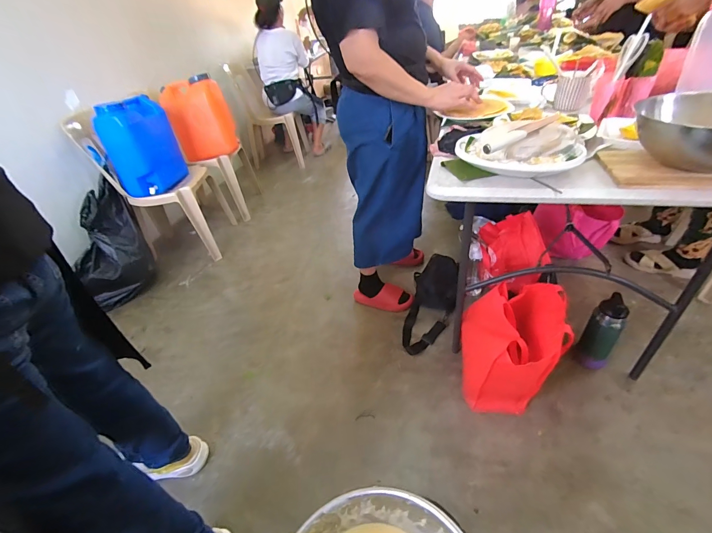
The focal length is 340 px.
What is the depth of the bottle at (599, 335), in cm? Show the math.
Opposite edges: (620, 294), (583, 366)
Actual size ≈ 27.3 cm
Size in the image = √((620 - 583)² + (366 - 294)²) = 81 px
Depth = focal length · actual size / size in the image = 340 · 27.3 / 81 = 114.6 cm
